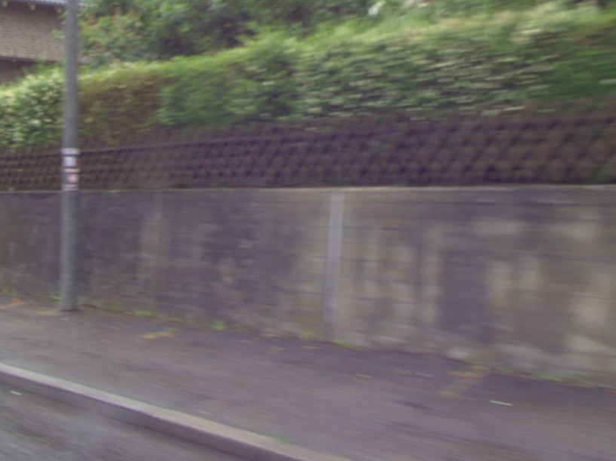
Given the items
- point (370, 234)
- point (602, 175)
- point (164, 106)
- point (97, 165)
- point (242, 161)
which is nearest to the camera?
point (602, 175)

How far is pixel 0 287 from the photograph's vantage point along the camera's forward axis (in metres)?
9.63

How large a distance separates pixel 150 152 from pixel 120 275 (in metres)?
1.35

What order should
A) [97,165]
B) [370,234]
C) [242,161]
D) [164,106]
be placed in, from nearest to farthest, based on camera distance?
[370,234] → [242,161] → [164,106] → [97,165]

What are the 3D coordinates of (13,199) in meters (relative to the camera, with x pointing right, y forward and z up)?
(-3.81, 9.58, 0.39)

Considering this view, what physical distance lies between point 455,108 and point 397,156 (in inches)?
23.0

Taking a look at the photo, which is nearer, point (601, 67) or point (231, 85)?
point (601, 67)

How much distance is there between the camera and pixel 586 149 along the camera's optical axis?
5.37 metres

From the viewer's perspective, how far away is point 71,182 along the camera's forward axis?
8.98 m

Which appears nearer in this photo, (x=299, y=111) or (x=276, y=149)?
(x=276, y=149)

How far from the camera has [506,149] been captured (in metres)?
5.84

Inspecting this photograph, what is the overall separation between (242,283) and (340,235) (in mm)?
1188

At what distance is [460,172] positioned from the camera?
579cm

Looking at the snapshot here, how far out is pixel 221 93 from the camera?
751cm

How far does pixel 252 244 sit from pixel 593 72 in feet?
10.7

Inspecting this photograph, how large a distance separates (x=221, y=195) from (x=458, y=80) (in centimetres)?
262

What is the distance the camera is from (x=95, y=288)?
332 inches

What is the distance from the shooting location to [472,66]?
5922 mm

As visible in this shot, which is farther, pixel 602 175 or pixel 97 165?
pixel 97 165

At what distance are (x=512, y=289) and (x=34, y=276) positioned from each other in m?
6.09

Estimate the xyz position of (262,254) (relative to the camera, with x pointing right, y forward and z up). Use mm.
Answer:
(-420, 6885, -210)

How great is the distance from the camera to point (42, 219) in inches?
361

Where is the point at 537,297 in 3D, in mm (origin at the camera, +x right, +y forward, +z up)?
(1581, 5349, -449)
